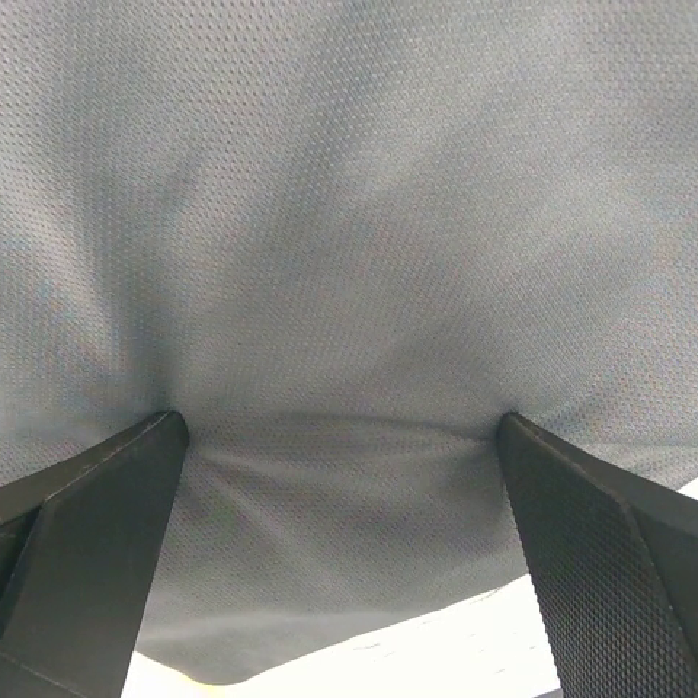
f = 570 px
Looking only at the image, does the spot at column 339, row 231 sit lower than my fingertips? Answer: No.
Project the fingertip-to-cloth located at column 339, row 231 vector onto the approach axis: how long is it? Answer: 12 mm ahead.
